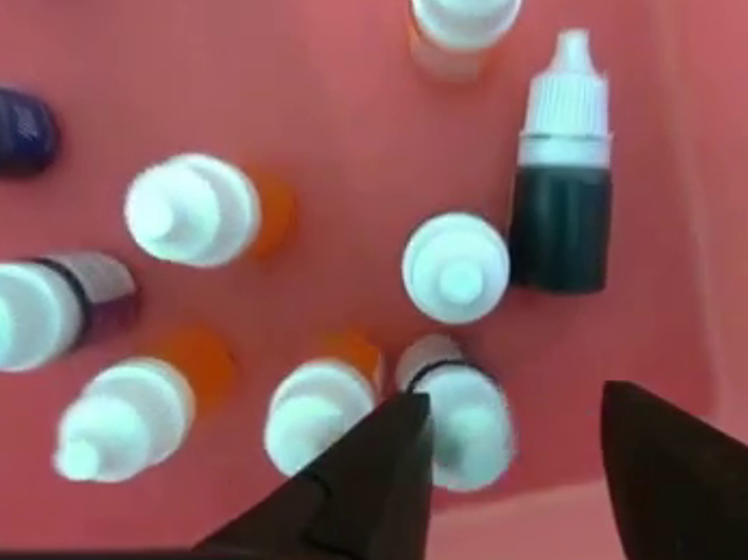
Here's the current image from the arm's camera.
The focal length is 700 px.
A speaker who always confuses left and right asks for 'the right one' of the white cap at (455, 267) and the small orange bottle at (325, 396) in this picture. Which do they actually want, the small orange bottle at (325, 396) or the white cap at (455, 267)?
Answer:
the small orange bottle
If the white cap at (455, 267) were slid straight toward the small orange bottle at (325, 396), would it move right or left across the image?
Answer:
left
